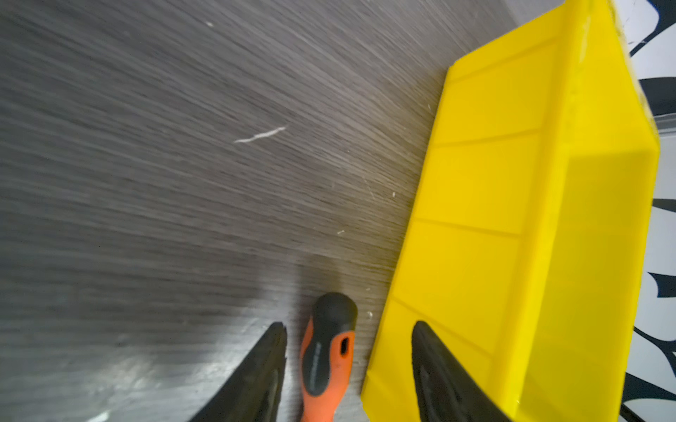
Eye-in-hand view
Point x=374, y=109 closer than point x=219, y=307? Reply YES or NO.
=> NO
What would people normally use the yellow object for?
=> Holding or storing things
how far away is the orange handle at x=328, y=350 from the camera in this shot
Use centimetres. Use a full sentence.
=> The depth of the orange handle at x=328, y=350 is 10.4 cm.
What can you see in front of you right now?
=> A yellow plastic container and a black and orange tool handle are on a dark wood-grain surface, with black gripper fingers at the bottom of the view.
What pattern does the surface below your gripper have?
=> It has a streaky wood-grain pattern in dark grey-brown.
If I'm looking through this camera, how far away is point x=188, y=83? Use centimetres. Use a full sentence.
=> Looking through the camera, point x=188, y=83 is about 9.2 cm away.
